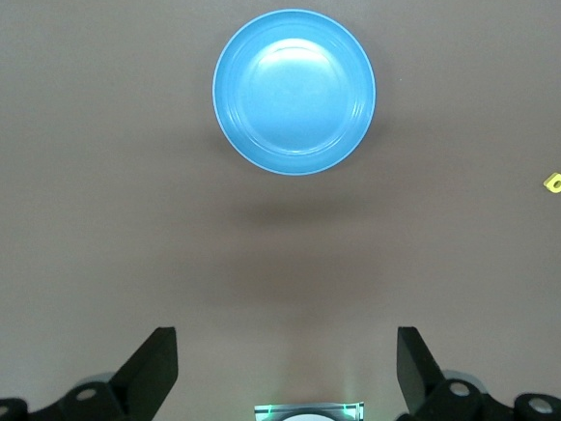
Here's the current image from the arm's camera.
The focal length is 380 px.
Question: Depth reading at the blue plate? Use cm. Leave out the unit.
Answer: 46.7

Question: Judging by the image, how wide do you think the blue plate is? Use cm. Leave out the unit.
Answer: 19.7

